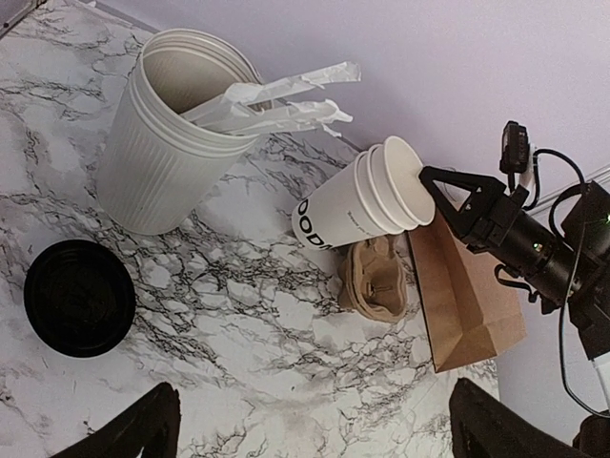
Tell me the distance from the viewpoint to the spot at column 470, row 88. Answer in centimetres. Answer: Roughly 50.0 centimetres from the viewpoint.
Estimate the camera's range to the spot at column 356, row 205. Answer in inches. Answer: 11.6 inches or so.
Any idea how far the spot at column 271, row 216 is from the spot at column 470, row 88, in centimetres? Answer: About 43.4 centimetres apart.
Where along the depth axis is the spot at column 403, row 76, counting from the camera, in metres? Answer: The spot at column 403, row 76 sits about 0.493 metres away.
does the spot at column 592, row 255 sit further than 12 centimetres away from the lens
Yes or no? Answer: yes
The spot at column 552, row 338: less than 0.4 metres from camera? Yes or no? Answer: no
